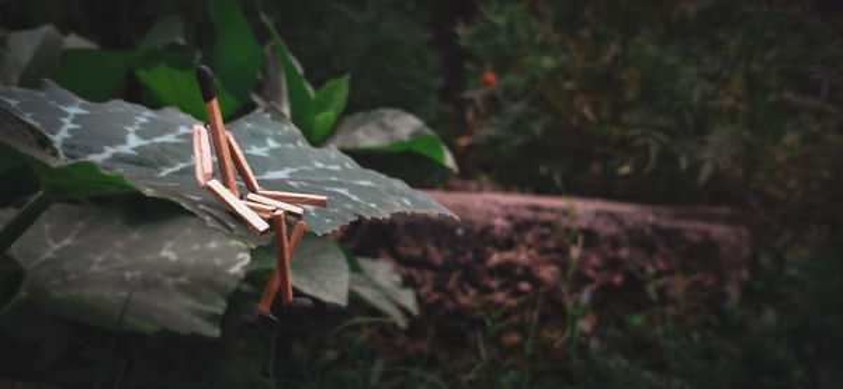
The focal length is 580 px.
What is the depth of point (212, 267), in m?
0.25
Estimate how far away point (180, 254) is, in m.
0.25
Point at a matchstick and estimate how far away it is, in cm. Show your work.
Pixel: (217, 128)
Opposite edges: (203, 65), (232, 193)
Size in pixels = √((232 - 203)² + (193 - 65)²) = 131 px
True size ≈ 4.0 cm
Depth = focal length × true size / size in pixels = 580 × 4.0 / 131 = 17.7 cm
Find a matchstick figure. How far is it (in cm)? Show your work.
Pixel: (252, 200)
Opposite edges: (198, 70), (305, 304)
Size in pixels = √((305 - 198)² + (304 - 70)²) = 257 px
True size ≈ 7.7 cm
Depth = focal length × true size / size in pixels = 580 × 7.7 / 257 = 17.4 cm
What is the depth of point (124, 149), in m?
0.23
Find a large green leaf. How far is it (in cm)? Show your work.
Pixel: (129, 267)
Opposite edges: (9, 253), (239, 278)
Size in pixels = √((239 - 9)² + (278 - 253)²) = 231 px
True size ≈ 9.9 cm
Depth = focal length × true size / size in pixels = 580 × 9.9 / 231 = 24.9 cm
